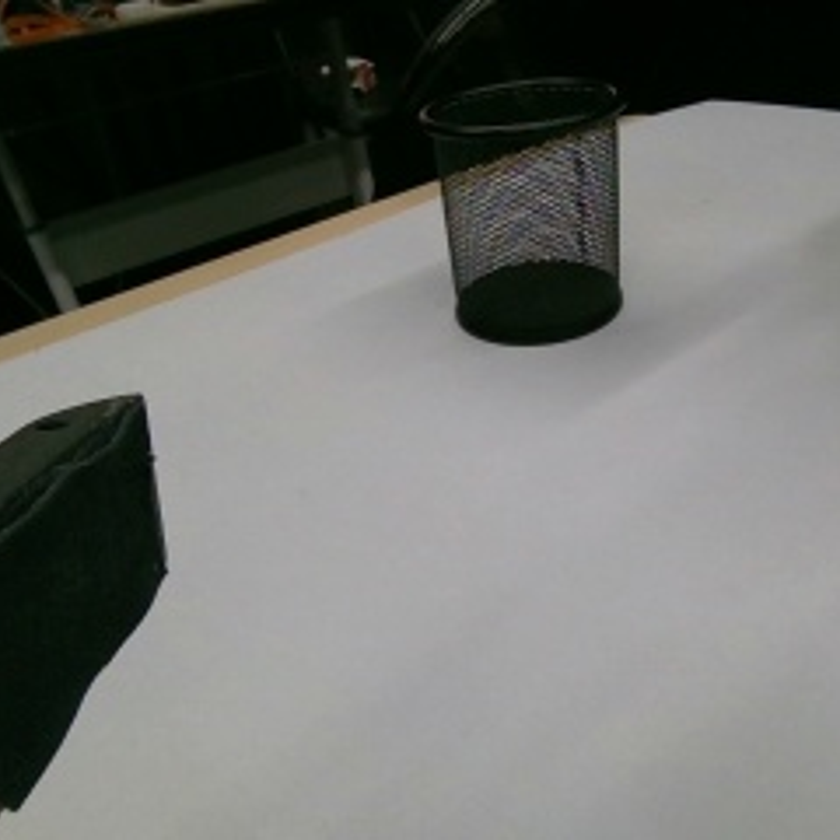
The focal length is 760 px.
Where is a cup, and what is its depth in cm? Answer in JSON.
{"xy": [519, 131], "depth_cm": 29.7}
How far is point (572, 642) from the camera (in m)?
0.211
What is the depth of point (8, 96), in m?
1.560
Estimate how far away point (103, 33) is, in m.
0.983
